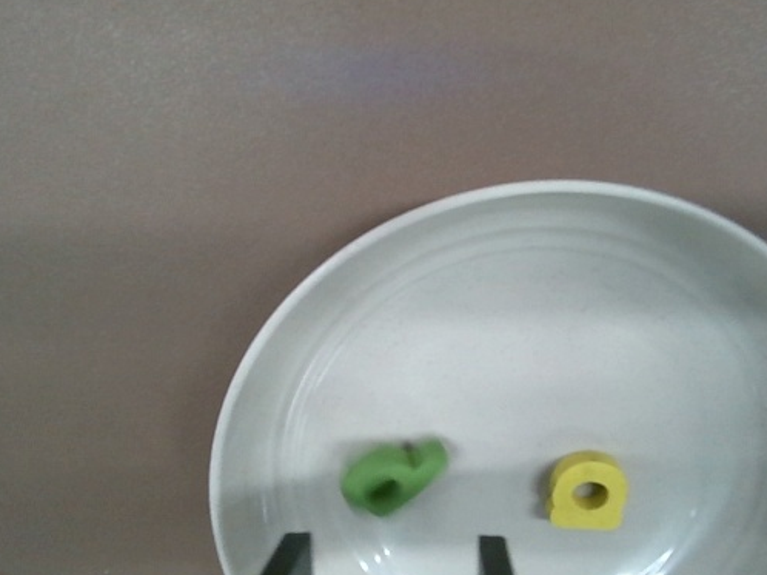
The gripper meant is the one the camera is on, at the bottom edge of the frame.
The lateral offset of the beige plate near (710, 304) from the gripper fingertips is 90 mm to the right.
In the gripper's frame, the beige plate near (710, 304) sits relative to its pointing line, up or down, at 72 mm up.
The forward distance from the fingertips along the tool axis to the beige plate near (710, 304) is 15 mm.
